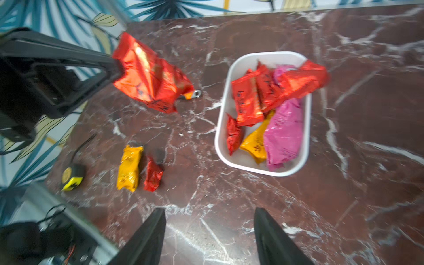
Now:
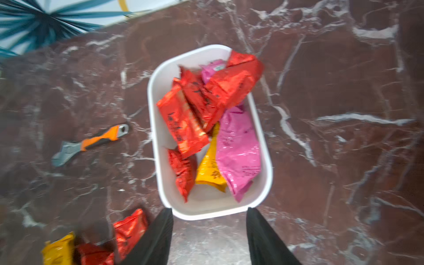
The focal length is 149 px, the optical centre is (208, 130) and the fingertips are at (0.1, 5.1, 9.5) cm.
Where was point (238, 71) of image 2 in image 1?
[307, 74]
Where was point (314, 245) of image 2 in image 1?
[319, 237]
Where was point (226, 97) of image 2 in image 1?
[290, 91]
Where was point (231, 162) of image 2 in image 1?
[275, 141]
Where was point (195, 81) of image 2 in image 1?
[268, 74]
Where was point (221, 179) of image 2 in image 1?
[260, 153]
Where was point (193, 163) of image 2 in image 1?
[242, 134]
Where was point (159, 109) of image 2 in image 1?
[232, 86]
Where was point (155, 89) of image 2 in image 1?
[233, 71]
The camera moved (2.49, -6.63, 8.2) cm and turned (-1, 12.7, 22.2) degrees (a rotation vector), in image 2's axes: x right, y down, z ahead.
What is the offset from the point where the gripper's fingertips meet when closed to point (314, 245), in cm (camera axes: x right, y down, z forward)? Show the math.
Match in image 1: (319, 237)
Lens distortion: small
Corrected for the turn = (319, 237) rotated by (1, -12.7, -22.2) degrees = (300, 182)
Shift in y = 182 − 245 = -63 px
Pixels from centre = 182 − 130 = 52 px
Depth = (focal length × move down − pixels from centre × move ahead) ÷ shift = (149 × (-6.63) − 52 × 8.2) ÷ (-63) = (-987.87 − 426.4) ÷ (-63) = -1414.27 ÷ (-63) = 22.4 cm
Right of the camera ≈ 16.0 cm
Down from the camera ≈ 16.2 cm
From the fingertips = (right, down, depth) − fingertips = (16.0, 16.2, 22.4) − (0.1, 5.1, 9.5) = (15.9, 11.1, 12.9) cm
Would closing now pinch that exact spot? no
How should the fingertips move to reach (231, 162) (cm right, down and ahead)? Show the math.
Match in image 1: (275, 141)
Lens distortion: small
Corrected for the turn = (275, 141) rotated by (1, -12.7, -22.2) degrees = (238, 120)
Shift in y = 120 − 162 = -42 px
Pixels from centre = 120 − 130 = -10 px
Depth = (focal length × move down − pixels from centre × move ahead) ÷ shift = (149 × (-6.63) − (-10) × 8.2) ÷ (-42) = (-987.87 − (-82)) ÷ (-42) = -905.87 ÷ (-42) = 21.6 cm
Right of the camera ≈ 3.4 cm
Down from the camera ≈ 4.3 cm
From the fingertips = (right, down, depth) − fingertips = (3.4, 4.3, 21.6) − (0.1, 5.1, 9.5) = (3.3, -0.8, 12.1) cm
Would closing now pinch that exact spot? no
